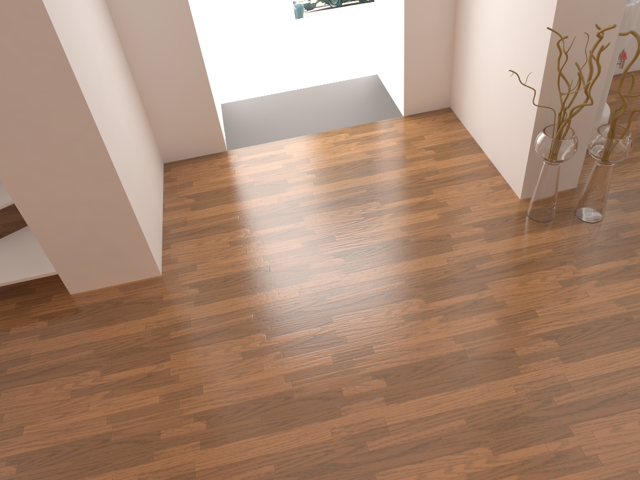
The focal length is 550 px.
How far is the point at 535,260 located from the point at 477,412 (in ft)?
3.16

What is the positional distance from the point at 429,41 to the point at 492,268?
1684mm

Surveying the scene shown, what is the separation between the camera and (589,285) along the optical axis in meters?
2.72

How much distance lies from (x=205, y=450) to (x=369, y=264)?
4.10 feet

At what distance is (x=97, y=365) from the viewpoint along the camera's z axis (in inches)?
105

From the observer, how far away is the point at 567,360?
243 centimetres

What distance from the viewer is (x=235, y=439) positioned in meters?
2.32

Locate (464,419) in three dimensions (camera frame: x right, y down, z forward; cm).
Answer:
(59, 74, 228)

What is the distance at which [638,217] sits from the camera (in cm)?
303

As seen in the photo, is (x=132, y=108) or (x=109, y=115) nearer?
(x=109, y=115)

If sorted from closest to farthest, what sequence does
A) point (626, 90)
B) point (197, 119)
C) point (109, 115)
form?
1. point (109, 115)
2. point (197, 119)
3. point (626, 90)

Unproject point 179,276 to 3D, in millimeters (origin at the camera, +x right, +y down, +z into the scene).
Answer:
(-774, 202, 3057)

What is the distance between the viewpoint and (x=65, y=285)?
2.99 meters

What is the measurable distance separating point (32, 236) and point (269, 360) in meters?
1.62

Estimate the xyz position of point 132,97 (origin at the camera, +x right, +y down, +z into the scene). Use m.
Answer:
(-1.12, -0.85, 3.30)

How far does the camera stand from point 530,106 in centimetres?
289

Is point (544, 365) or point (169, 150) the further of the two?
point (169, 150)

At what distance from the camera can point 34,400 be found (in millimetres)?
2562

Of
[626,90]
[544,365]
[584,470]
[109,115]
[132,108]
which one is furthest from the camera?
[626,90]

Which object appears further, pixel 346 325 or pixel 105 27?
pixel 105 27

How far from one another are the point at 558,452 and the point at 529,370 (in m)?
0.37

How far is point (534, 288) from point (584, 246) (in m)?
0.42

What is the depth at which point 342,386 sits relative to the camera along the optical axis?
245 cm
